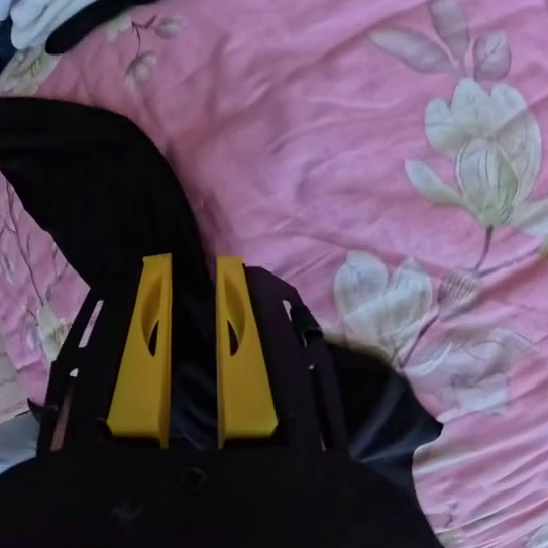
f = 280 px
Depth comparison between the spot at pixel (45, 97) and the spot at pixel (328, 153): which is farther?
Between the spot at pixel (45, 97) and the spot at pixel (328, 153), the one lying at greater depth is the spot at pixel (45, 97).

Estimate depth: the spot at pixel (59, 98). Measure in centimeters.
The camera sees the spot at pixel (59, 98) at a depth of 21.0 centimetres.

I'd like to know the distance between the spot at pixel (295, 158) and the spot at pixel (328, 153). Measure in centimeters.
Between the spot at pixel (295, 158) and the spot at pixel (328, 153), the distance is 2.1 centimetres.

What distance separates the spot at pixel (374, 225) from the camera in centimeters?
The spot at pixel (374, 225) has a depth from the camera of 17.0 centimetres.

